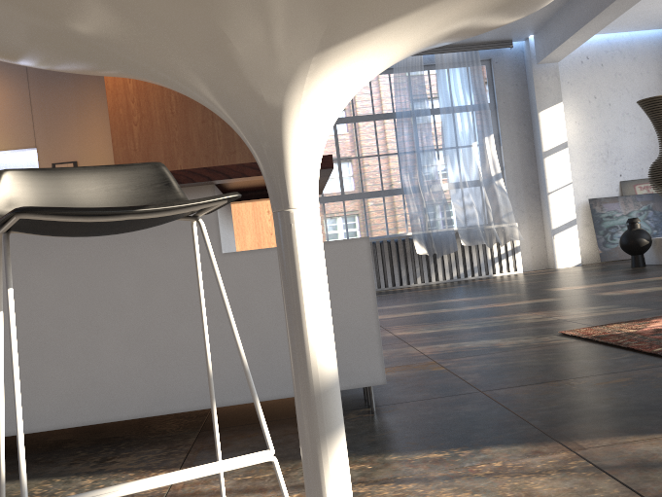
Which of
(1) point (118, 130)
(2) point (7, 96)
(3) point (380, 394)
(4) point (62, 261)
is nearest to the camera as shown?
(4) point (62, 261)

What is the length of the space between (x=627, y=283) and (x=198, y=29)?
8398 mm

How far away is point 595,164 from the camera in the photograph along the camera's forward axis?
14868 mm

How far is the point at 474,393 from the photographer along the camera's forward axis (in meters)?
3.36

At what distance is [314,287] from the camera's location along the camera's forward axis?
0.94 meters

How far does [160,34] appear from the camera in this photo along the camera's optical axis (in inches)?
32.8

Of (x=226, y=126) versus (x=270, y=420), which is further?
(x=226, y=126)

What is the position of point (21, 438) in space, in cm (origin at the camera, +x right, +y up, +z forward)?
(-48, -29, 138)

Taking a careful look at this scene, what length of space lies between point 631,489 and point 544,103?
43.6ft

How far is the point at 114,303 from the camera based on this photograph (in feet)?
10.3

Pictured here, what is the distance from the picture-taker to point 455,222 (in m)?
14.7

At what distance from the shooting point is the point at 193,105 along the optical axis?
207 inches

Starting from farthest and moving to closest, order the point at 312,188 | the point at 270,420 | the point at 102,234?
1. the point at 270,420
2. the point at 102,234
3. the point at 312,188

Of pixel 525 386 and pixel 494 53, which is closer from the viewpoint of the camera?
pixel 525 386

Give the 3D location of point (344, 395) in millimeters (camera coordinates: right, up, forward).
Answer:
(60, -636, 3731)

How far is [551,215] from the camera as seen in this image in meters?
14.4

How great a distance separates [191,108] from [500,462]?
3.56m

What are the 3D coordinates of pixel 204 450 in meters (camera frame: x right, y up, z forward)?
(-0.42, -0.68, 2.94)

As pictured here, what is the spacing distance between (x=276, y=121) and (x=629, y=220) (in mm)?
11586

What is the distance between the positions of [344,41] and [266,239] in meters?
4.43

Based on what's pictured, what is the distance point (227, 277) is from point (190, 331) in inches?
9.2

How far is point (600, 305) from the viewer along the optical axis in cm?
646

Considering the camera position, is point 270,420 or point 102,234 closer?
point 102,234
